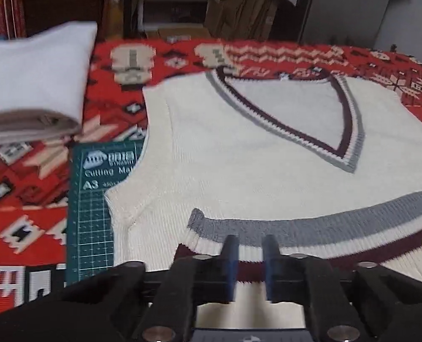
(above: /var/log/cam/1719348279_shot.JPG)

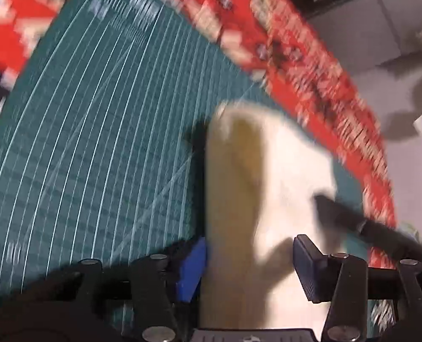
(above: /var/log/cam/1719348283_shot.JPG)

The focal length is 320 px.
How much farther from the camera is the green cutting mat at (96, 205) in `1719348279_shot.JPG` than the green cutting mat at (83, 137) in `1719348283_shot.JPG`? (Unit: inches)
4 in
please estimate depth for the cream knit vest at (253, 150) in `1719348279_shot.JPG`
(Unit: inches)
about 11 in
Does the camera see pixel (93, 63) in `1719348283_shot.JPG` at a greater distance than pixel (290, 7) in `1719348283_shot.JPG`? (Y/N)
N
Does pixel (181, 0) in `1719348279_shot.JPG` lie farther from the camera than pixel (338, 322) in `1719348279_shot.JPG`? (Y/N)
Y
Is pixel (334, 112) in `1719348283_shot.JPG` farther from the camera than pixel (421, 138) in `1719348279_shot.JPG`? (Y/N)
Y
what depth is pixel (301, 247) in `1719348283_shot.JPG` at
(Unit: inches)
about 5 in
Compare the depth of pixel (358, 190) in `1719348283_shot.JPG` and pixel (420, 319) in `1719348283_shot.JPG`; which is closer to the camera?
pixel (420, 319) in `1719348283_shot.JPG`
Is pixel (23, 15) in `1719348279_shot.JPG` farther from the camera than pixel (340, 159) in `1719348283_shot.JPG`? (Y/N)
Y
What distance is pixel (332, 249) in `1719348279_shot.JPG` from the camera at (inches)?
about 8 in
